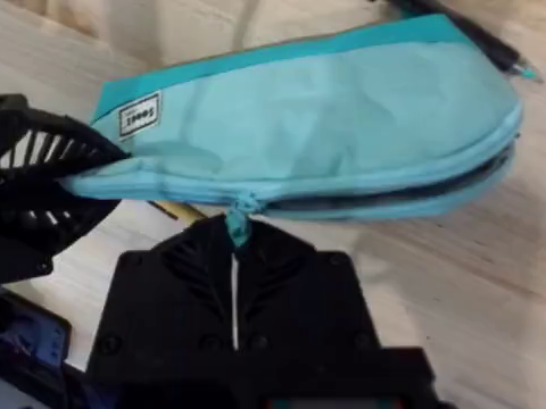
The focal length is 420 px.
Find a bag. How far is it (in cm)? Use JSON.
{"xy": [354, 124], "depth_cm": 17.1}
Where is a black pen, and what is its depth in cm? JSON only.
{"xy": [505, 57], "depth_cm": 20.4}
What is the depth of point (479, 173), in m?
0.18
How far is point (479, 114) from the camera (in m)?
0.17
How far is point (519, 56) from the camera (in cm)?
20.4
